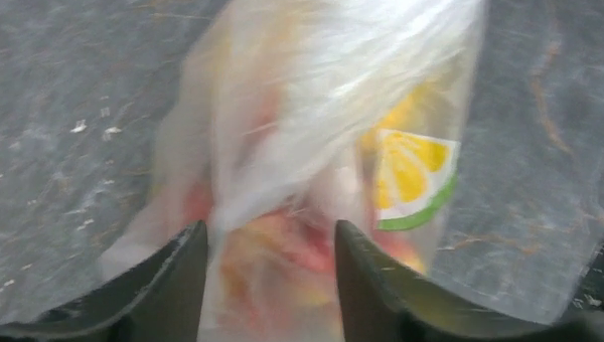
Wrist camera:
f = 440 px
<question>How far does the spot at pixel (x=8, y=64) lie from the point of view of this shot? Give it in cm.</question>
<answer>33.1 cm</answer>
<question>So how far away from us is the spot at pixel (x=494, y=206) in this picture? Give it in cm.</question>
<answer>34.1 cm</answer>
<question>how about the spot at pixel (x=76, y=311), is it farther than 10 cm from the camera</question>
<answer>No</answer>
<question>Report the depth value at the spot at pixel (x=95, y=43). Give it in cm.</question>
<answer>34.9 cm</answer>
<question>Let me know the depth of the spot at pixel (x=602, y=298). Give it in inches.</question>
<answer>12.9 in</answer>
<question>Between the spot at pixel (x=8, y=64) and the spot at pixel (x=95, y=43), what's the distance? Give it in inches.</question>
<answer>2.7 in</answer>
